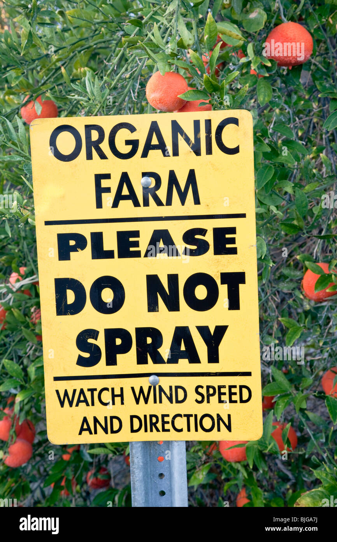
Q1. will need to grip the metal post at 158,473, how wide is it
Report lengths in mm.
A1. 73 mm

Q2. Which is more close to camera, the orange fruit at 290,38 or the metal post at 158,473?
A2. the metal post

Q3. 30 mm of clearance, enough for the orange fruit at 290,38?
A3. nope

